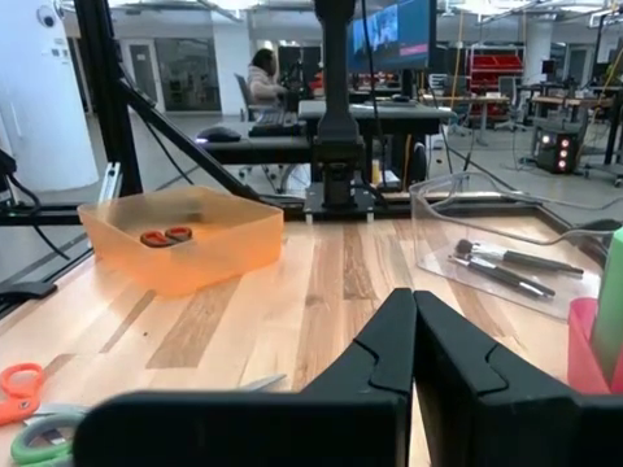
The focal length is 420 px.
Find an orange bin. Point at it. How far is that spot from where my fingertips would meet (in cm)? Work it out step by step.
Where the fingertips would meet: at (415, 308), depth: about 10.9 cm
Orange bin: at (251, 228), depth: about 53.8 cm
Ahead = object depth - fingertip depth = 53.8 - 10.9 = 42.9 cm
Right of the fingertips: about -16.7 cm
Down from the fingertips: about -2.8 cm
Distance = sqrt(ahead^2 + right^2 + down^2) = sqrt(42.9^2 + (-16.7)^2 + (-2.8)^2) = 46.1 cm
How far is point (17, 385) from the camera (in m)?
0.34
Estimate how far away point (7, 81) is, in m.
3.03
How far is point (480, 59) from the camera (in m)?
4.58
